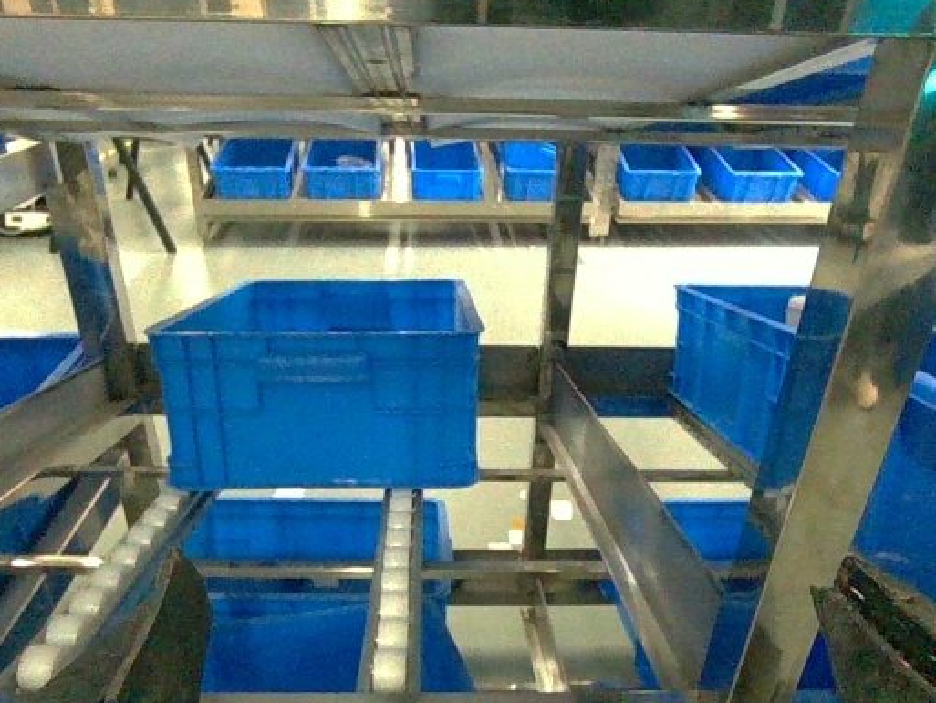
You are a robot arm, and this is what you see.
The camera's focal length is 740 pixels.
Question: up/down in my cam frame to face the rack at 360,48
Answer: Up.

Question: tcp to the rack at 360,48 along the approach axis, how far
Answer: Around 29.6 cm.

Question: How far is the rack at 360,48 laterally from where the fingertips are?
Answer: Left 5.1 cm.

